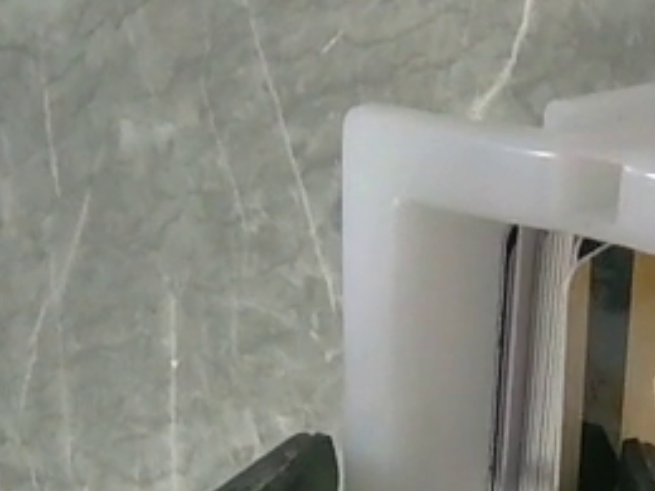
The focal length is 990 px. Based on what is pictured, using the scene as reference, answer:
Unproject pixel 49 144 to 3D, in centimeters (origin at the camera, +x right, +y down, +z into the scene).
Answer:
(-7.8, -2.8, 30.7)

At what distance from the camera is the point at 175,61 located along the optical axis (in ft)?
0.862

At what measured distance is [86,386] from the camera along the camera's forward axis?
0.325 m

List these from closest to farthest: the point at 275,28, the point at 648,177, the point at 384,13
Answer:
the point at 648,177 < the point at 384,13 < the point at 275,28

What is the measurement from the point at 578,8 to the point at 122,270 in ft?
0.535

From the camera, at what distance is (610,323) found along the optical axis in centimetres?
14.7

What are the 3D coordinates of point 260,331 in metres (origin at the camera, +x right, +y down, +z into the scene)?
(-0.017, 0.023, 0.264)

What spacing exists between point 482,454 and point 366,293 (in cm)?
3.4

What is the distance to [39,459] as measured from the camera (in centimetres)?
35.6

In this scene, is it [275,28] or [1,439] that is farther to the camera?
[1,439]

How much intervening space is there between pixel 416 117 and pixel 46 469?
0.890 ft

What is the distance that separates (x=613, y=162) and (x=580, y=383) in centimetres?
5.2

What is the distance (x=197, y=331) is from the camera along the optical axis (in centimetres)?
28.2

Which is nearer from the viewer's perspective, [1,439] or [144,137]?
[144,137]

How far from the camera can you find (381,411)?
13.7cm

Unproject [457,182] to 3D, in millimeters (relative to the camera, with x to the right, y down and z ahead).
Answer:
(16, -8, 118)

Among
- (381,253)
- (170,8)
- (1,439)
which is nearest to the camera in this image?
(381,253)

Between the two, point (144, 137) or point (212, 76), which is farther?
point (144, 137)

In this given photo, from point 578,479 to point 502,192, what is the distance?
5.7cm

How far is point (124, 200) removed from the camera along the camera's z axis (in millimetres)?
290

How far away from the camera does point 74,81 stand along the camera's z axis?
0.293 m

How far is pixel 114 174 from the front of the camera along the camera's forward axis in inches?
11.43

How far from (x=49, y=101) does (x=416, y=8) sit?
5.30 inches
